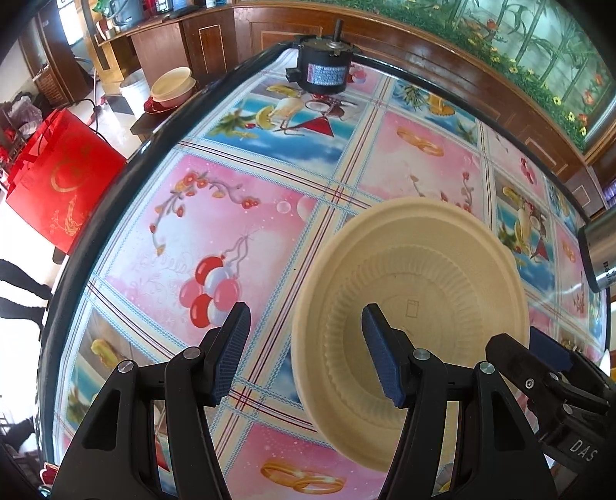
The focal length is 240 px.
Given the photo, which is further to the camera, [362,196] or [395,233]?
[362,196]

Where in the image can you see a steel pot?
[600, 253]

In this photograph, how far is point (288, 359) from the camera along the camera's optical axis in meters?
0.125

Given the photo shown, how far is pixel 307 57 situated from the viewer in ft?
0.586

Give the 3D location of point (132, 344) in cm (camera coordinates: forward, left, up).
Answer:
(11.8, 11.5, -6.2)

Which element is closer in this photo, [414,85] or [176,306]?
[176,306]

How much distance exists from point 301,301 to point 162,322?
0.098 m

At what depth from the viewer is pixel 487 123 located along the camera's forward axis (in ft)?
0.759

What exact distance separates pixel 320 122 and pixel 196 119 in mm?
122

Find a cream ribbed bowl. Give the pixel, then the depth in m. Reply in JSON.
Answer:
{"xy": [423, 292], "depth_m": 0.143}

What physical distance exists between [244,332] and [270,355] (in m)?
0.029

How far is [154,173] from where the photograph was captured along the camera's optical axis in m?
0.165

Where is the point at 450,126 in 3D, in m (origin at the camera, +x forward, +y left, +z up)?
(0.216, -0.174, 0.150)

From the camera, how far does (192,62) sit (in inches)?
29.86

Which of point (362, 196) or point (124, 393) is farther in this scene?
point (362, 196)

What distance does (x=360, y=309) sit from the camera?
13.7 centimetres

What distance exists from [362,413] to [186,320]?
11.5 centimetres

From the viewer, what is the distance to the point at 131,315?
0.124 metres

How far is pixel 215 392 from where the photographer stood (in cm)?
6.4

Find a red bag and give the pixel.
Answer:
(57,180)
